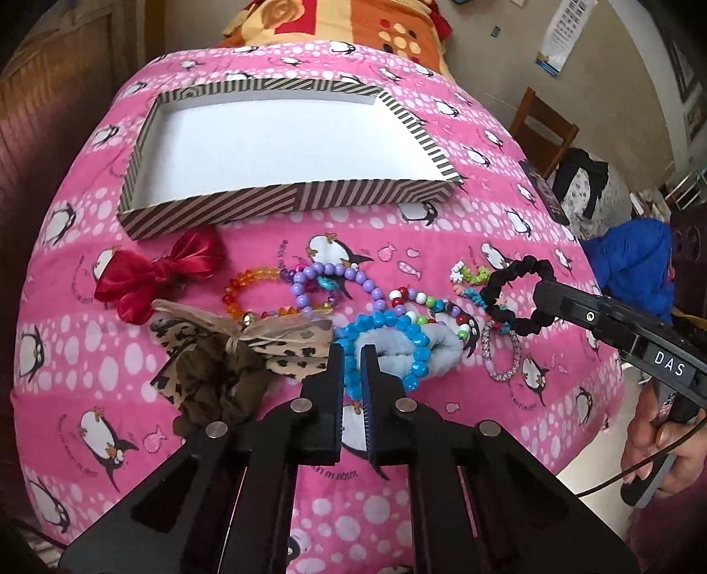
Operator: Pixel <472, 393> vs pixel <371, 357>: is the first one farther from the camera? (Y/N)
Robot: Y.
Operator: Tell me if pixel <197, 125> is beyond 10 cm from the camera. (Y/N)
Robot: Y.
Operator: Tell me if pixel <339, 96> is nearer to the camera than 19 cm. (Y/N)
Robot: N.
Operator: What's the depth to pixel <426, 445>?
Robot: 6.2 cm.
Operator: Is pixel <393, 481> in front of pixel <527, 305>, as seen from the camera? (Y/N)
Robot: Y.
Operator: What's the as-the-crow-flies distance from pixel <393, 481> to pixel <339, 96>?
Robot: 46.2 cm.
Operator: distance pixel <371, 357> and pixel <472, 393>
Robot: 14.1 cm.
